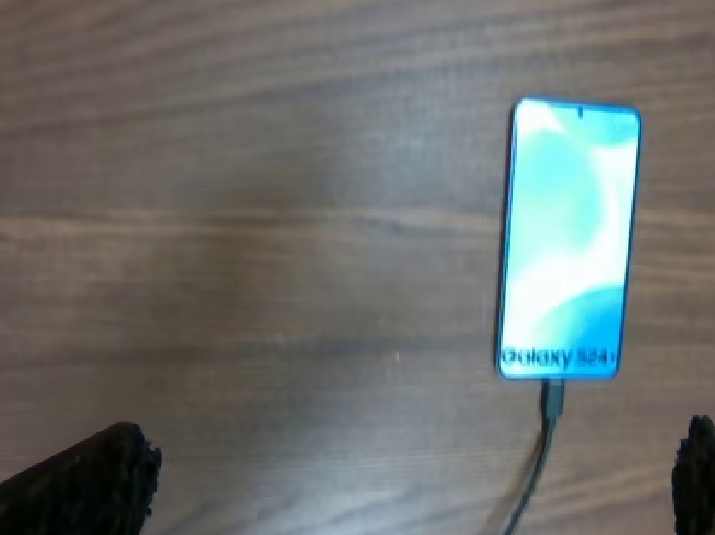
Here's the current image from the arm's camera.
The phone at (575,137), left or right of the fingertips, and how much?
=> right: 8.6cm
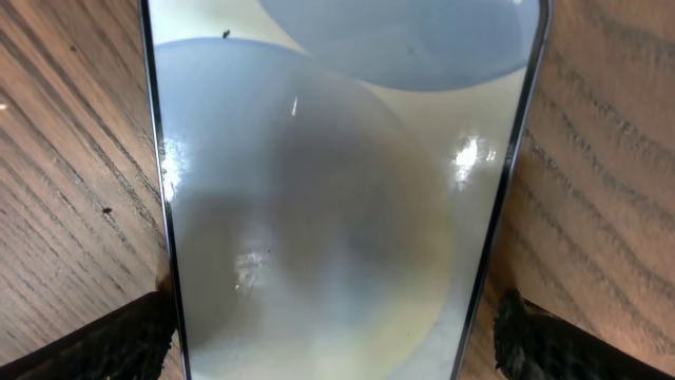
The phone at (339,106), left or right of the fingertips, and how much?
=> right: 0.1cm
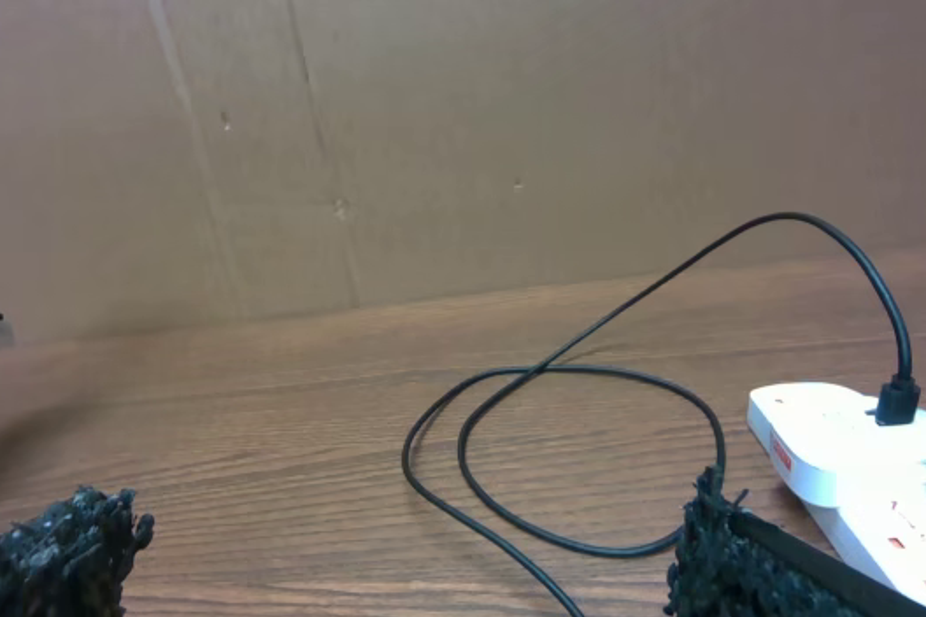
The white adapter at (865,472), left or right of the fingertips, and how much?
=> right: 21.2cm
